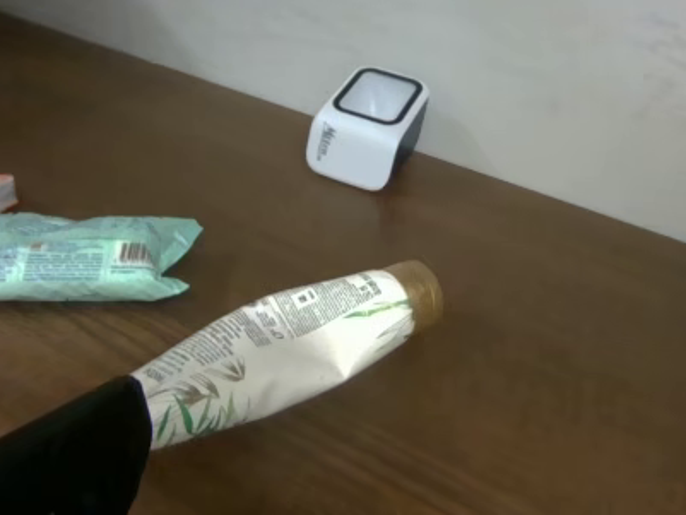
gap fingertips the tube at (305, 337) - 0.220 m
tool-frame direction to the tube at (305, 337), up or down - down
